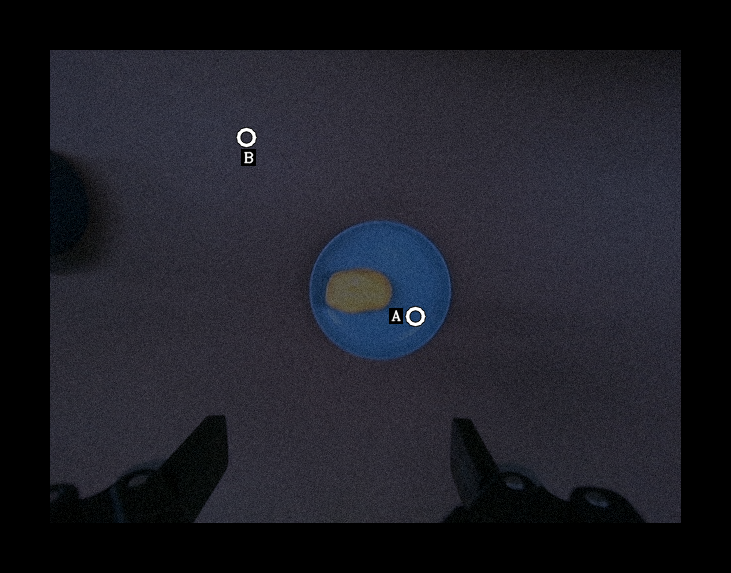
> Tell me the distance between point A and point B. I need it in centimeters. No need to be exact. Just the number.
35
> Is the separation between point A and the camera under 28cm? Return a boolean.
False
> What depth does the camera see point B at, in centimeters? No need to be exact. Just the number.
53
